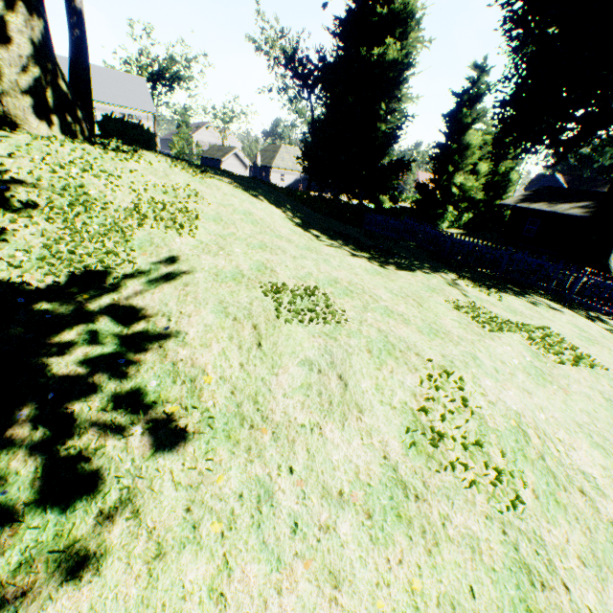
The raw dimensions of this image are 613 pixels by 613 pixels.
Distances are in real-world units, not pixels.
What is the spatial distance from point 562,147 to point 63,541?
111 ft

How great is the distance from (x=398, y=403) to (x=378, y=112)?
113 ft

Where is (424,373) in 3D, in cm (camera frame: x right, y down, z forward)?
(173, 97, 448)

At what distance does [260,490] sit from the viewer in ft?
9.78

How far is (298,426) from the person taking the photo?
11.5 feet

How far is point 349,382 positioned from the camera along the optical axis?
4082 millimetres

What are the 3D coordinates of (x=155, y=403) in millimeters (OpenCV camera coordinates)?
(-1650, 1063, 3352)

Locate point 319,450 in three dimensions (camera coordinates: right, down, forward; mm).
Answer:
(144, 1604, 3410)

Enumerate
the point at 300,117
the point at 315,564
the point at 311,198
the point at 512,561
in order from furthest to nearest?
the point at 300,117, the point at 311,198, the point at 512,561, the point at 315,564

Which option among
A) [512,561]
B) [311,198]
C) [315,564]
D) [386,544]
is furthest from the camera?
[311,198]

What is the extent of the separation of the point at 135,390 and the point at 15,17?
9732 millimetres

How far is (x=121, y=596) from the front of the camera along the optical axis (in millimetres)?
2316

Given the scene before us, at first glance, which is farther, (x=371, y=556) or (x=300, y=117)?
(x=300, y=117)

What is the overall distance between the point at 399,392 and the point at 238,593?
8.88 ft

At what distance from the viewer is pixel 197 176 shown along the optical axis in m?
10.0

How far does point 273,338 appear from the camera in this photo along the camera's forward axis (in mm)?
4449

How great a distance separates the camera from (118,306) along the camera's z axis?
463cm

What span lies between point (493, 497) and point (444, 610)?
123 centimetres

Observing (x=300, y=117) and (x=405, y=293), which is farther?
(x=300, y=117)

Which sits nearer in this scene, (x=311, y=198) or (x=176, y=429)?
(x=176, y=429)

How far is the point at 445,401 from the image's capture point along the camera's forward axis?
420 centimetres

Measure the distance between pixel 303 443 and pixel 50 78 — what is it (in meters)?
11.2

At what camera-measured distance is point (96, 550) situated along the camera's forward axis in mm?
2482
